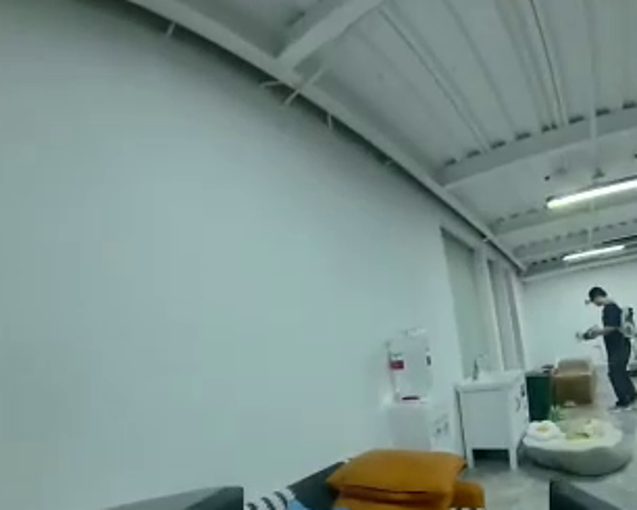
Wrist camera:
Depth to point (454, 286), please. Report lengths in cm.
295.5 centimetres
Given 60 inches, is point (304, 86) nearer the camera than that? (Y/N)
N
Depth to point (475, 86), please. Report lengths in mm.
1910 millimetres
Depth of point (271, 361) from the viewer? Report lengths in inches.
54.2 inches
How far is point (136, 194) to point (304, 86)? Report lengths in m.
1.155 metres
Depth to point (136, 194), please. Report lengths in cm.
126.3 centimetres
